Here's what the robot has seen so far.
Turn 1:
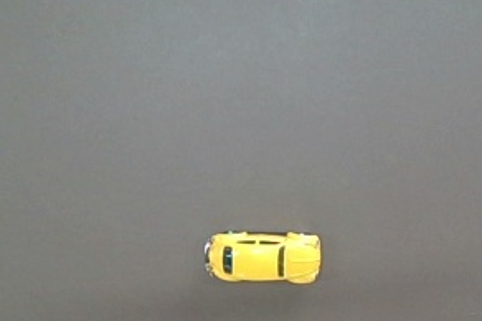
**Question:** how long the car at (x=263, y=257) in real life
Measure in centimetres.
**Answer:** 10.7 cm

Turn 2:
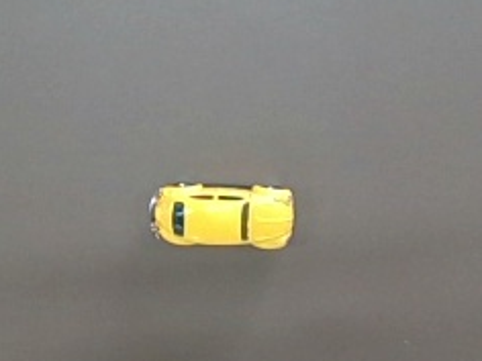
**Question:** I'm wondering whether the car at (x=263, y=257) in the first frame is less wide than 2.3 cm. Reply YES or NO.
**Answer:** NO

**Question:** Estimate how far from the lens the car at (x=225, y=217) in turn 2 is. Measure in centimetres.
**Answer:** 59.2 cm

